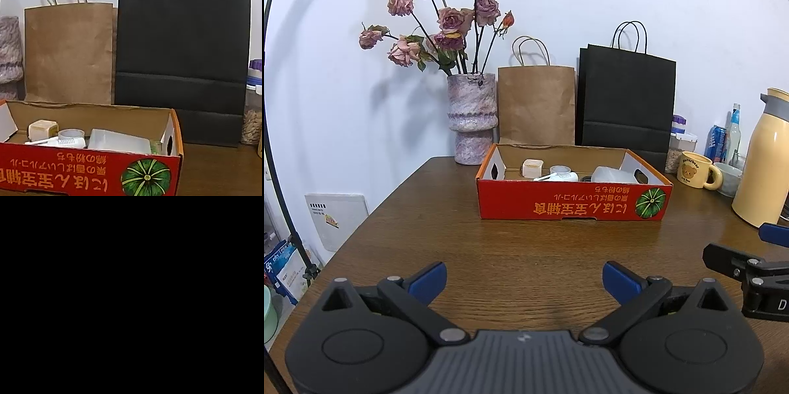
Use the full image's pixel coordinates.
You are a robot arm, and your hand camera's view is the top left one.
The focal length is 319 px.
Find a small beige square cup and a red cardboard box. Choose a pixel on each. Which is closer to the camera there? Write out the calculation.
Small beige square cup: at (43, 129), depth: about 56.8 cm
Red cardboard box: at (62, 174), depth: about 38.7 cm
Comparison: 38.7 < 56.8
Answer: red cardboard box
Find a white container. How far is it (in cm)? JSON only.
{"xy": [118, 141], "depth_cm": 42.7}
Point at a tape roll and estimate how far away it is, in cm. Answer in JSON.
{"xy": [71, 134], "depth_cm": 57.1}
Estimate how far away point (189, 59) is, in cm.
55.2
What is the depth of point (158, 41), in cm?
55.6
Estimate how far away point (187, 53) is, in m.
0.55
